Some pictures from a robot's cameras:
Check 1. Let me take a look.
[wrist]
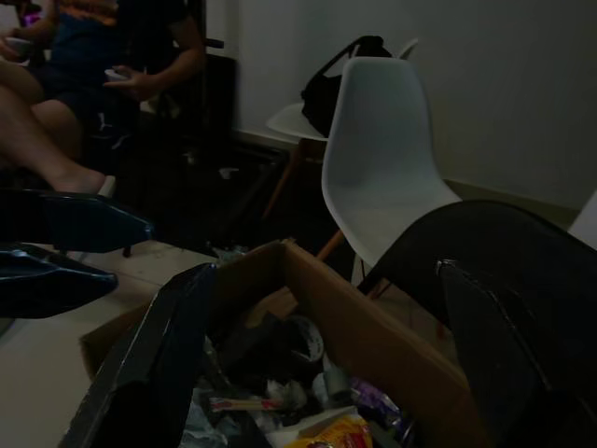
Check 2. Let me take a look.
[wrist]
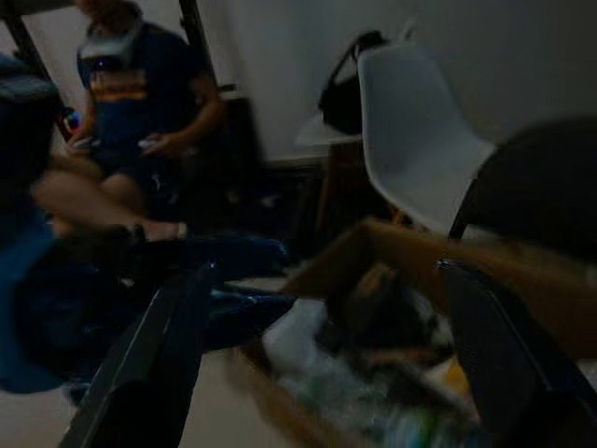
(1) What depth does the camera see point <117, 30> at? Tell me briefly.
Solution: 111.1 cm from the camera.
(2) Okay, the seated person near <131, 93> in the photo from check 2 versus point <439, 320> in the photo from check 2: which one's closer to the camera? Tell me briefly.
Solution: Should be point <439, 320> in the photo from check 2.
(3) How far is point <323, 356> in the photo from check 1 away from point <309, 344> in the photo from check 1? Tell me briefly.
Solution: 2.9 cm
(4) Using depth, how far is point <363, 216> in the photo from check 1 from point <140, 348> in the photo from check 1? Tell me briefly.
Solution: Around 88.3 cm.
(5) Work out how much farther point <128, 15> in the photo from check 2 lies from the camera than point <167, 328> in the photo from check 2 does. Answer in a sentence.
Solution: It's 106.0 cm farther away.
